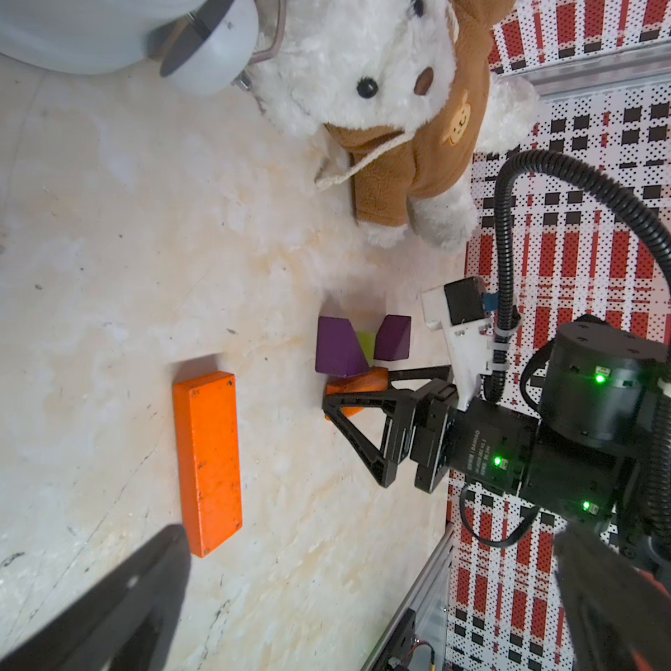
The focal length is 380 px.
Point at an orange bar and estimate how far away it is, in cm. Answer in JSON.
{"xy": [203, 397], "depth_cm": 19.4}
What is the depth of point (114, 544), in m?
0.17
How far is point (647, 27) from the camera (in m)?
0.50
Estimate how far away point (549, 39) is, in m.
0.54
